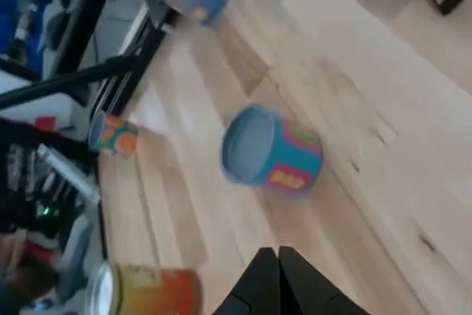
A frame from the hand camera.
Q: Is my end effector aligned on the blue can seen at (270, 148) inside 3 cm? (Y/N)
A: Y.
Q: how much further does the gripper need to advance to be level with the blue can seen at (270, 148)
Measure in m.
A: Around 0.170 m.
